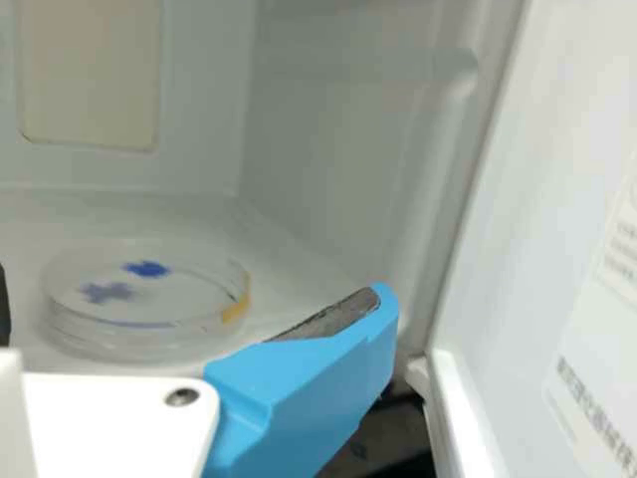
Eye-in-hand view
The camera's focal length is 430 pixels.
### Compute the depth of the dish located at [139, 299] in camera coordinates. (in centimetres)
Estimated at 23.4 centimetres.

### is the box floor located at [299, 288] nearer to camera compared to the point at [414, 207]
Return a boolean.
False

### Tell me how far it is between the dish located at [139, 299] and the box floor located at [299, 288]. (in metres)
About 0.096 metres.

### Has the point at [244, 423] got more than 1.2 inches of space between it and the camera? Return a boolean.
True

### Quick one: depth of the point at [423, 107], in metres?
Roughly 0.233 metres.

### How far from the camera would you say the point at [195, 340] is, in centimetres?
About 19.8 centimetres from the camera.

